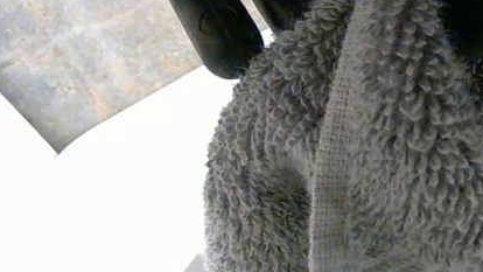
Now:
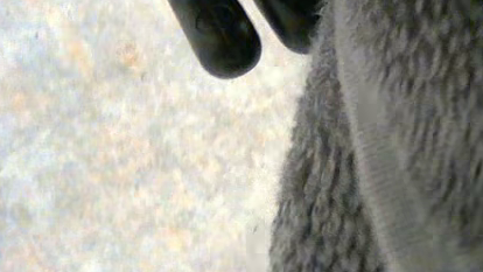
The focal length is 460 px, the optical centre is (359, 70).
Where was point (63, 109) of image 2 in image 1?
out of view
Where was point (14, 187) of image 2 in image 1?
out of view
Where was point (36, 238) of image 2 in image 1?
out of view
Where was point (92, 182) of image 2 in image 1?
out of view
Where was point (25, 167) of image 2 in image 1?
out of view
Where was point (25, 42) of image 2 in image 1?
out of view
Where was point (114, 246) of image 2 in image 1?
out of view
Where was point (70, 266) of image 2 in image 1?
out of view
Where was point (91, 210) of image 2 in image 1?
out of view
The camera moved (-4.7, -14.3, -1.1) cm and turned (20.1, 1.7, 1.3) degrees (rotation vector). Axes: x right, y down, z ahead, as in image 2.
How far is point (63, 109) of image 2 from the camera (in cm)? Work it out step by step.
In image 1: out of view, so can't triangulate
Depth by eye ≈ 60.4 cm
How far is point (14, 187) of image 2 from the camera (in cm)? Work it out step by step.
In image 1: out of view, so can't triangulate
Depth by eye ≈ 58.3 cm
